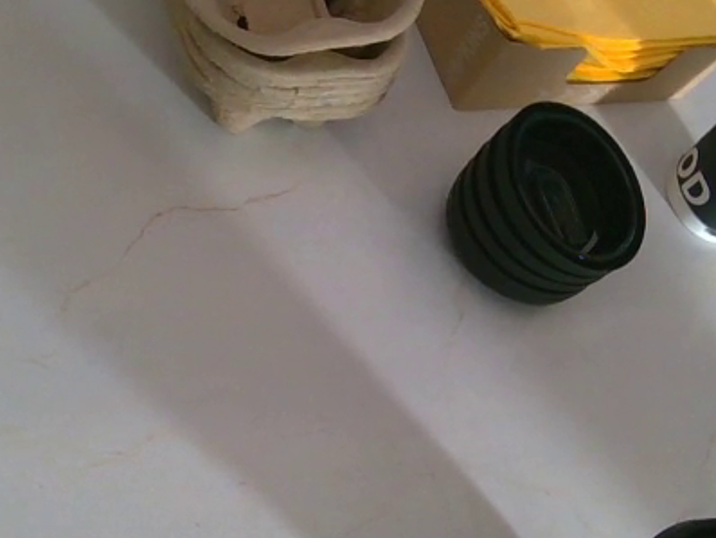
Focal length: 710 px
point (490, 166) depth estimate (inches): 13
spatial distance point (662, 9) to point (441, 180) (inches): 8
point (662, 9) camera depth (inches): 18
